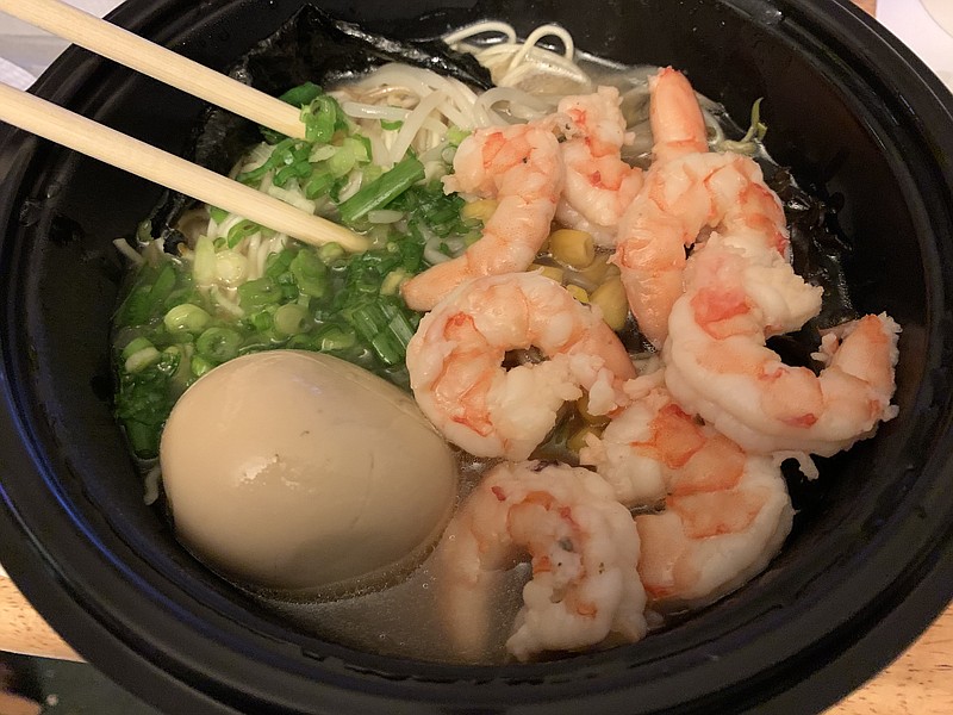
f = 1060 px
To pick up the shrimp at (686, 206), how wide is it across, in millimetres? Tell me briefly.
The shrimp at (686, 206) measures 30 mm across.
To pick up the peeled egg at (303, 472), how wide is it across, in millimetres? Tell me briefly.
The peeled egg at (303, 472) measures 43 mm across.
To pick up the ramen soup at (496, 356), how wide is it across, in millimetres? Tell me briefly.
The ramen soup at (496, 356) measures 143 mm across.
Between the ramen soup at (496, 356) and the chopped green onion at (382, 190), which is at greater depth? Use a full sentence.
Looking at the ramen soup at (496, 356) and the chopped green onion at (382, 190), the one further back is the chopped green onion.
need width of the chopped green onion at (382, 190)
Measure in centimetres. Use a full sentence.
The true width of the chopped green onion at (382, 190) is 0.6 cm.
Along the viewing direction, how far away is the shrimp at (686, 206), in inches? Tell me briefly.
The depth of the shrimp at (686, 206) is 8.0 in.
